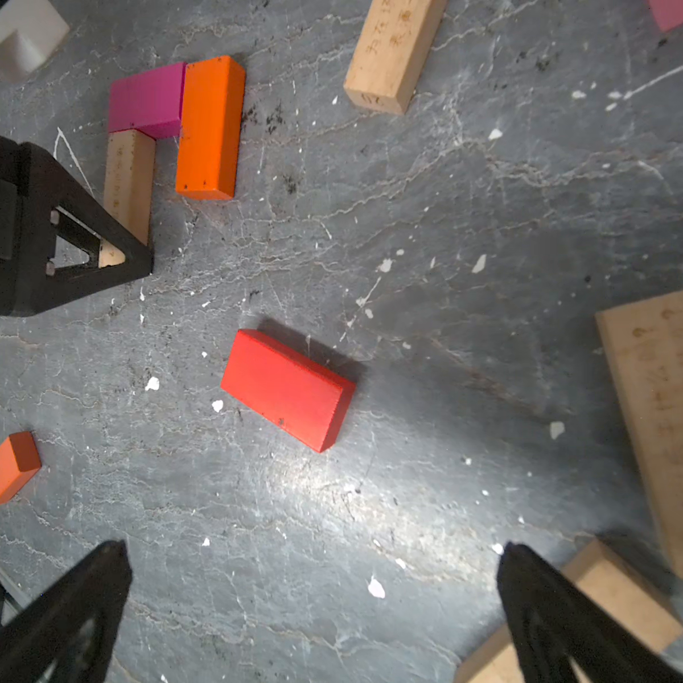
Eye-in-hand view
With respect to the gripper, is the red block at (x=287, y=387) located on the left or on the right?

Left.

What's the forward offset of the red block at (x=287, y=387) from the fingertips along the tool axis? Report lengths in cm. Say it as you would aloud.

Eight centimetres.

